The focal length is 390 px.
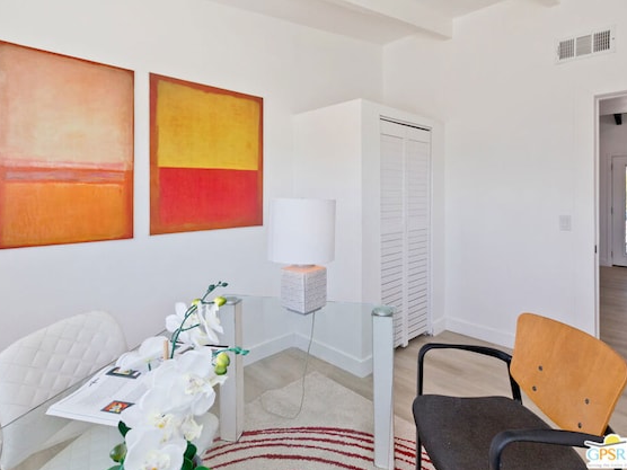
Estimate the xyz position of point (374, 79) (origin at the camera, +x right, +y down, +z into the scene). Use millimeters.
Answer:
(606, -1529, 3833)

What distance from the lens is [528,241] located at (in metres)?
3.08

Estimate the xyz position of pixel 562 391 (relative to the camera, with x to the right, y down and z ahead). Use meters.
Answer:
(0.85, 0.53, 1.30)

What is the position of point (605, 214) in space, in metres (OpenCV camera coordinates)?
(5.32, -0.37, 6.97)

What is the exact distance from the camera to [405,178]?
3.13 meters

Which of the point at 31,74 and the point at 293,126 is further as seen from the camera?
the point at 293,126

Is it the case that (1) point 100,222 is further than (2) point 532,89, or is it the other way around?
(2) point 532,89

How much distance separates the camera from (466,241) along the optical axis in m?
3.47

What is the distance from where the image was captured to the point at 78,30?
2127mm

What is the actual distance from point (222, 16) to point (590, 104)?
104 inches

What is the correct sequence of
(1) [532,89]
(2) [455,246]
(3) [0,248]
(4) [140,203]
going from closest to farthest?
1. (3) [0,248]
2. (4) [140,203]
3. (1) [532,89]
4. (2) [455,246]

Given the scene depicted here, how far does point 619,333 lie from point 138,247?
4.11 metres

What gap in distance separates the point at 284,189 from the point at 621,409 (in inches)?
103

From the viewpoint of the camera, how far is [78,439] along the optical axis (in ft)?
3.78

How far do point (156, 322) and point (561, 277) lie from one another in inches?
115

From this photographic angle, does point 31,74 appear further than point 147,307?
No

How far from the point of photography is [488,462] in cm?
115

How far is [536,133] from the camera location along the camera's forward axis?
2985 millimetres

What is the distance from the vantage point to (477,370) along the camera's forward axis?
9.11ft

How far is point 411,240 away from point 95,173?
2.31 m

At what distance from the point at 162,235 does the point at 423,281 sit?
2.17m

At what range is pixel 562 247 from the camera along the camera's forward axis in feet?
9.51

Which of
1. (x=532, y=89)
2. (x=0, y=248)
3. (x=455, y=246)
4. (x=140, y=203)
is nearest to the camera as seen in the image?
(x=0, y=248)
